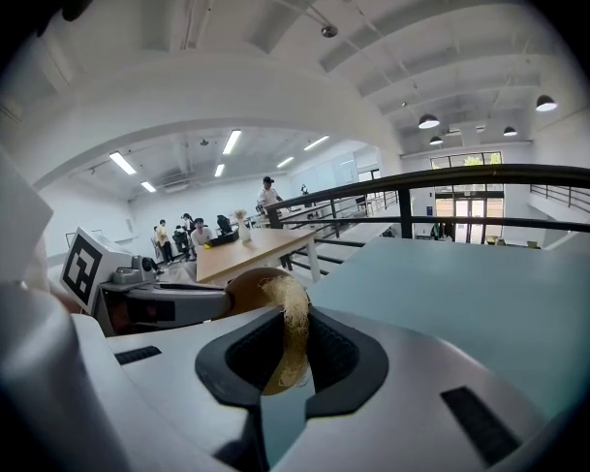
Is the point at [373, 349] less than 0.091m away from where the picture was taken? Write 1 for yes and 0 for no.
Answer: 1
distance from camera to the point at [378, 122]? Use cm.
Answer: The point at [378, 122] appears at a camera distance of 376.2cm.
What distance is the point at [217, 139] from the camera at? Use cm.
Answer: The estimated depth of the point at [217, 139] from the camera is 342.8cm.
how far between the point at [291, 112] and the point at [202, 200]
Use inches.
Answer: Taking depth into account, the point at [291, 112] and the point at [202, 200] are 173.2in apart.
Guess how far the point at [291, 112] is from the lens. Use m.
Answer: The estimated depth of the point at [291, 112] from the camera is 2.005m.
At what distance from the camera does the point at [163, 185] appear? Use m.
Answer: The range from the camera to the point at [163, 185] is 4.020m.
